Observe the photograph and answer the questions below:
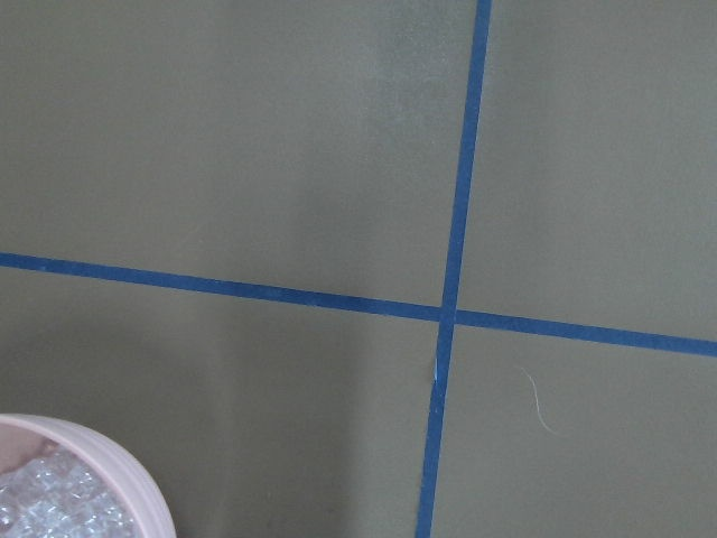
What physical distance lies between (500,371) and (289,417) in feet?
0.480

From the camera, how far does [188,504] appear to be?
0.353 m

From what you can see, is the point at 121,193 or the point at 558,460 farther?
the point at 121,193

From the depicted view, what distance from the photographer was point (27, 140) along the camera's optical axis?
0.381 meters

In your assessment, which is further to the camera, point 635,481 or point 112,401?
point 112,401

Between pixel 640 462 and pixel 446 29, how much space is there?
324 mm

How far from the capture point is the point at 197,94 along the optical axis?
377mm

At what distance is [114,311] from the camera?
36.7 centimetres

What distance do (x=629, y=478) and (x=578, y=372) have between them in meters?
0.075

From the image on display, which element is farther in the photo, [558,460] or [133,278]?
[133,278]

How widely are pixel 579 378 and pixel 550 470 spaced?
0.064m

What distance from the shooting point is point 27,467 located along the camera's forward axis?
0.328 m

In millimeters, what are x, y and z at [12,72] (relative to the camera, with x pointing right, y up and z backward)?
(-260, 146, -387)

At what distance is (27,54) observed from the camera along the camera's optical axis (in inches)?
15.25

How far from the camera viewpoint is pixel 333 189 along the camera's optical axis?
0.366 metres

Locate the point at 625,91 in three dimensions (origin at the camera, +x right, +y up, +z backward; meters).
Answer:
(0.185, 0.123, -0.361)

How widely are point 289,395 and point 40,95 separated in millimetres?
288

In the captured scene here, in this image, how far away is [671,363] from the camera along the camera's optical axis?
1.129ft

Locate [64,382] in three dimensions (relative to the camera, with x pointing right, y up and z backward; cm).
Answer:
(-20.8, -8.1, -36.5)

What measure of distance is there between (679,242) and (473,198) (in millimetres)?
141

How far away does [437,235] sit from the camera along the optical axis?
0.359 metres
